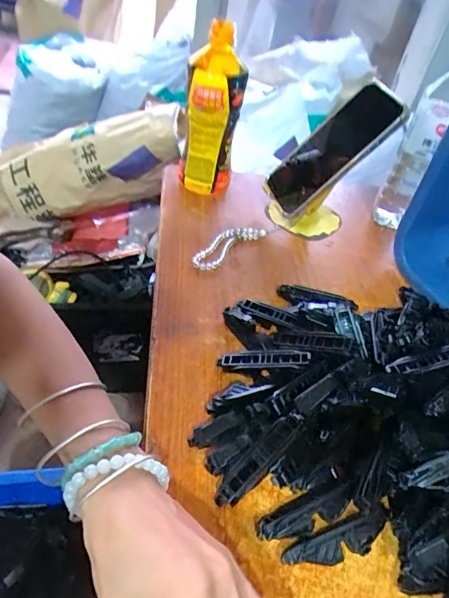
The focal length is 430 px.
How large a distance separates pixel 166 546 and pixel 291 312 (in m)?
0.247

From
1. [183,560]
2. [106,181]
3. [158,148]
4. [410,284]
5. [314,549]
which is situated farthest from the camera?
[106,181]

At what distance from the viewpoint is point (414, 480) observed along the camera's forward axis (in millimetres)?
292

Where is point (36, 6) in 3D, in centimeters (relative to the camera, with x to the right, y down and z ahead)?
(-60.8, -94.5, 138.7)

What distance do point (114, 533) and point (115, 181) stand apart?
0.715 metres

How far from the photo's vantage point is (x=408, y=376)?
33.3 cm

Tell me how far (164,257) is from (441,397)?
30.3cm

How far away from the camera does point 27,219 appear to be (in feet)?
2.823

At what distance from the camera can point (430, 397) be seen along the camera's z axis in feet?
1.017

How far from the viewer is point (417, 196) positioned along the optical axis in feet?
1.625

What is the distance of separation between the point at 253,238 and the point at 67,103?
957mm

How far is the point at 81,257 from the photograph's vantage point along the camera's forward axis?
2.668ft

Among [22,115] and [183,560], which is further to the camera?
[22,115]

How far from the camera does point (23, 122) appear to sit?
129.2 centimetres

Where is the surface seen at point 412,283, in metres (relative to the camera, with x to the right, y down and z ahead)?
(0.216, -0.018, 0.493)

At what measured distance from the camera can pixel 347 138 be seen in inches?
23.67

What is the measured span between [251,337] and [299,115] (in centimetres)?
72.4

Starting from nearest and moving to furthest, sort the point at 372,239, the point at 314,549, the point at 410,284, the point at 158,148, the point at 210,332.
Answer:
the point at 314,549, the point at 210,332, the point at 410,284, the point at 372,239, the point at 158,148

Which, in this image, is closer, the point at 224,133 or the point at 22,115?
the point at 224,133

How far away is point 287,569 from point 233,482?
0.062 m

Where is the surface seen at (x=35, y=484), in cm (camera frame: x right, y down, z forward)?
(-25.9, 25.4, 58.8)

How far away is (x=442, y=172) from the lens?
464mm

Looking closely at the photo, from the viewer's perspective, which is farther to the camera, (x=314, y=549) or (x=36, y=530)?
(x=36, y=530)
